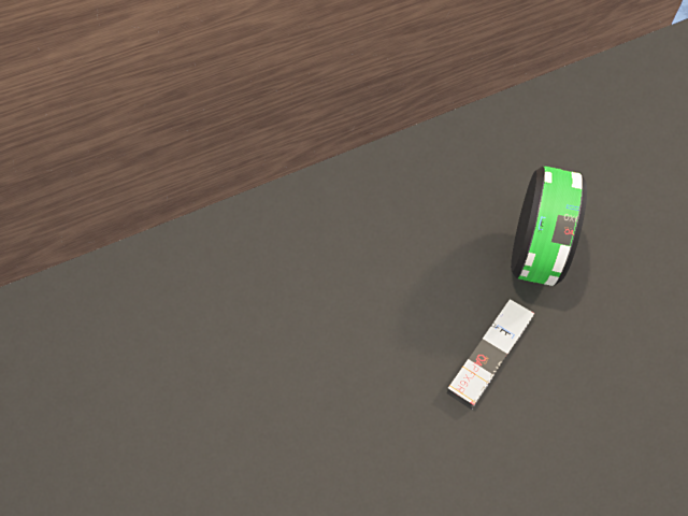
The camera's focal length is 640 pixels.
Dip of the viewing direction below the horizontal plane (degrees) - 56 degrees
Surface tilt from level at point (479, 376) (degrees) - 0 degrees
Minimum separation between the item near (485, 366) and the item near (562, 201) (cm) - 1.7 centimeters
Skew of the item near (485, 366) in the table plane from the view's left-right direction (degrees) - 53 degrees
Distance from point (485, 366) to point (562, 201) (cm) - 12.5 centimeters
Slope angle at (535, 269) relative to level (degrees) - 88 degrees
